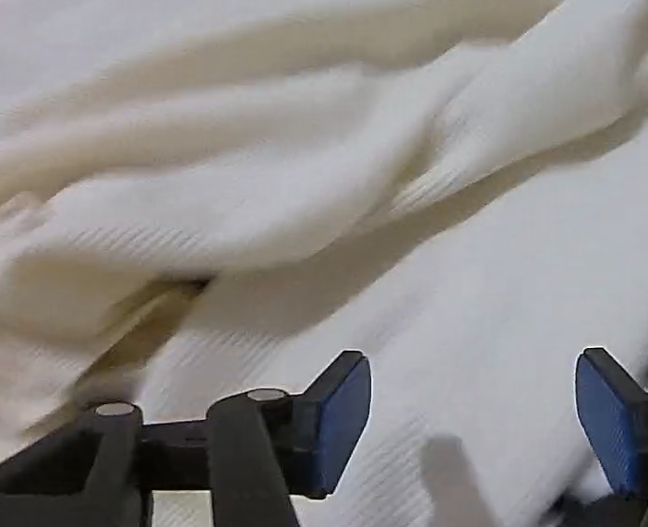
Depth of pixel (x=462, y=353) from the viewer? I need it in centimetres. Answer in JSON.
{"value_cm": 22.3}
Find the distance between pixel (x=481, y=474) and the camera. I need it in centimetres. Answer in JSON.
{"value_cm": 19.8}
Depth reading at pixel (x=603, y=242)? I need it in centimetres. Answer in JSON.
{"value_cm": 23.0}
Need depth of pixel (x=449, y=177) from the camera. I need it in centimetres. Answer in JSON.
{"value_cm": 25.3}
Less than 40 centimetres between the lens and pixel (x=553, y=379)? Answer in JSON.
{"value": true}
